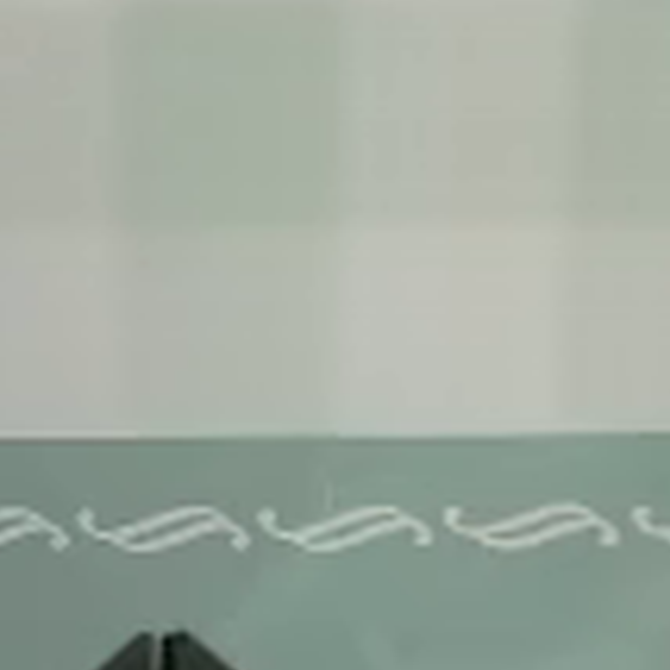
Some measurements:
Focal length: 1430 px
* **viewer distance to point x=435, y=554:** 0.291 m
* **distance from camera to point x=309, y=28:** 0.257 m
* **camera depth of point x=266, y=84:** 0.259 m
